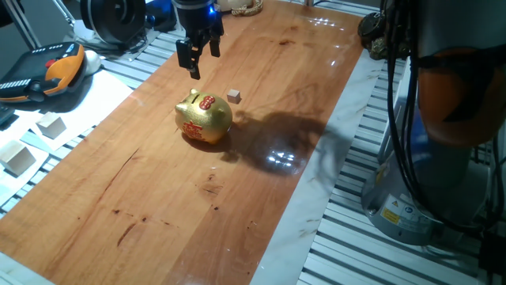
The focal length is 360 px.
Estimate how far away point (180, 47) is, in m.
0.730
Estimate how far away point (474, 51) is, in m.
0.452
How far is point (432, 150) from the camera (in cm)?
54.8
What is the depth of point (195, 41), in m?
0.747
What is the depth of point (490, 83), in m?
0.458
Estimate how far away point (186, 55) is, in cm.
73.4
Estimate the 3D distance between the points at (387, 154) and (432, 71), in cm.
27.1
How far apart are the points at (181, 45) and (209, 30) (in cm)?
7.9
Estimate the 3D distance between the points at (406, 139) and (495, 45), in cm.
26.6
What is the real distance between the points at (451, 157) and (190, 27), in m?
0.521
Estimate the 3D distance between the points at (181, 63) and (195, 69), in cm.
3.8
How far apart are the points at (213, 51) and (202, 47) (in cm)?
9.3
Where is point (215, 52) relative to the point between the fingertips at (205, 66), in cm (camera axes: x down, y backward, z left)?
-3.5, -1.6, -2.0
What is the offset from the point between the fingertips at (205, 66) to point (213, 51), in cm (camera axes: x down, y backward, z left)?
-3.7, -1.8, -1.4
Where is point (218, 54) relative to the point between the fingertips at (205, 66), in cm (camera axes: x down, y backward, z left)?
-3.1, -1.5, -2.8
